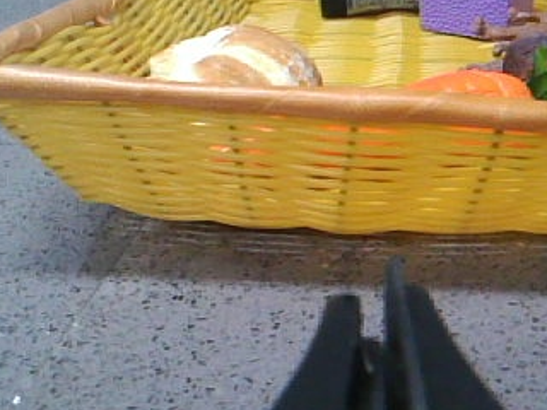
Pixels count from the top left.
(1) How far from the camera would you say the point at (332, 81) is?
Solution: 0.468m
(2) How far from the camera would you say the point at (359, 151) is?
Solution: 0.265m
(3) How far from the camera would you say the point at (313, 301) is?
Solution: 0.291m
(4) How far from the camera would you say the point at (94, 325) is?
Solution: 0.285m
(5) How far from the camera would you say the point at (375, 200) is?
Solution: 0.284m
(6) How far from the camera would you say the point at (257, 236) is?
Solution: 0.330m
